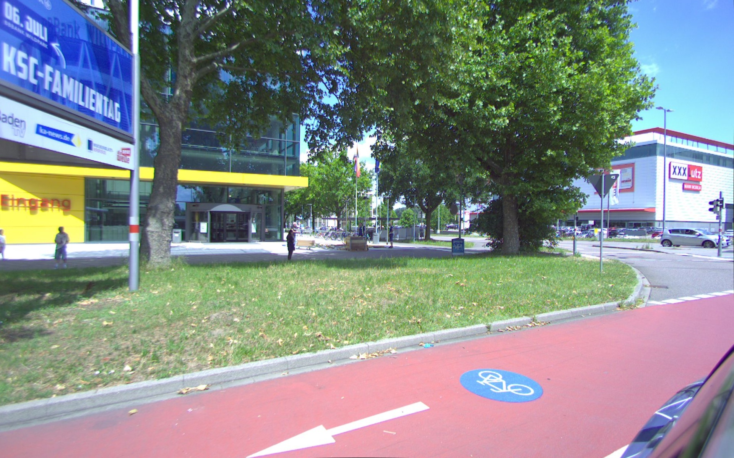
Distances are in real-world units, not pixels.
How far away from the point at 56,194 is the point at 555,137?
29.4m

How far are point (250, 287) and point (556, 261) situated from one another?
10.8m

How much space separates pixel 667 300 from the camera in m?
7.68

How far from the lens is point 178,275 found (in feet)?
30.2

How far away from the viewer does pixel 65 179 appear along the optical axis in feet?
82.1

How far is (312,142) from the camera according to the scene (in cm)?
1391

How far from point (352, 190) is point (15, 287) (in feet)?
173

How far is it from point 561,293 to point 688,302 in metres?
2.50

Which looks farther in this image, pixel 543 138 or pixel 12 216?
pixel 12 216

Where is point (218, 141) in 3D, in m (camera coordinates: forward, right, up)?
(16.85, -6.37, 3.58)

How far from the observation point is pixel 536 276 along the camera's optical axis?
947 centimetres

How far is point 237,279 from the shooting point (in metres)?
8.30

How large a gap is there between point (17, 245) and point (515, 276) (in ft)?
90.5

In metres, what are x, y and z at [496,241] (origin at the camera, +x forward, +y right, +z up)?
(18.74, 6.64, -0.79)

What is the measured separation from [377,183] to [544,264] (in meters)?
28.8

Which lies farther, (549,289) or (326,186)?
(326,186)

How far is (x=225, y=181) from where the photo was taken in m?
28.5

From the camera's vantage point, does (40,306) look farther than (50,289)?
No

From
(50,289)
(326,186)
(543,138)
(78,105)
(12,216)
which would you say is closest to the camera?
(78,105)

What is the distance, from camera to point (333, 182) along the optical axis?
199 feet

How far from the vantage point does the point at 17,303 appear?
5818mm

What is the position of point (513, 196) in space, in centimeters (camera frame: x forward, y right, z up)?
(1759, 700, 125)

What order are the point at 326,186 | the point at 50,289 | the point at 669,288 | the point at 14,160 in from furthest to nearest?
the point at 326,186
the point at 669,288
the point at 50,289
the point at 14,160
